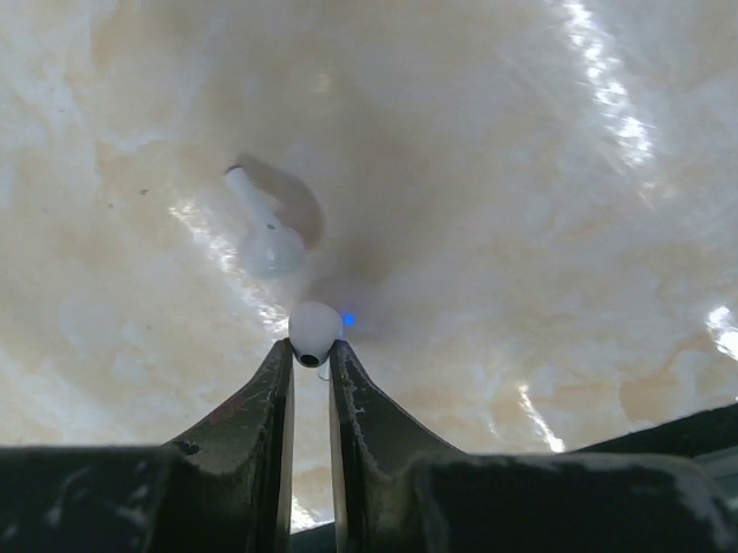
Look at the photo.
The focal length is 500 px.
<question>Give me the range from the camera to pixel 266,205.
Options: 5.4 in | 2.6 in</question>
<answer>5.4 in</answer>
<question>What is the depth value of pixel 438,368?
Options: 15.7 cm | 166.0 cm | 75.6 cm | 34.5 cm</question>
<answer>15.7 cm</answer>
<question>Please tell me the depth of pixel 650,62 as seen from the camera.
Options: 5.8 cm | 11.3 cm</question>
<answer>11.3 cm</answer>
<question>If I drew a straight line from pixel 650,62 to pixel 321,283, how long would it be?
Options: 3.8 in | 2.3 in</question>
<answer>3.8 in</answer>
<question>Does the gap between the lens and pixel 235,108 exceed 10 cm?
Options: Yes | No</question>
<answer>Yes</answer>
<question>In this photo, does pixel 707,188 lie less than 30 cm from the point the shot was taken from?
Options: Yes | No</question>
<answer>Yes</answer>
